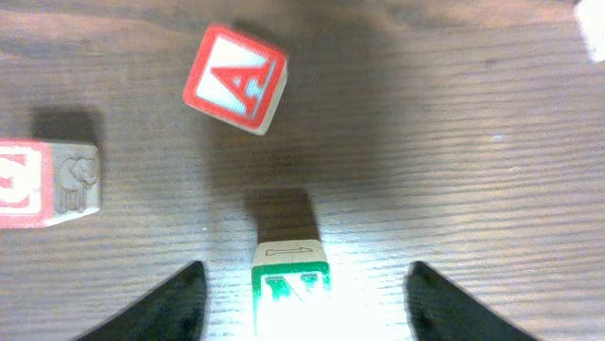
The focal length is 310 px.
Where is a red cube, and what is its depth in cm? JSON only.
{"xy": [43, 185], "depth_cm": 10.8}
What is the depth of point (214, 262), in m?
0.143
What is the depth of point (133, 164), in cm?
13.9
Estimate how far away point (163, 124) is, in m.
0.139
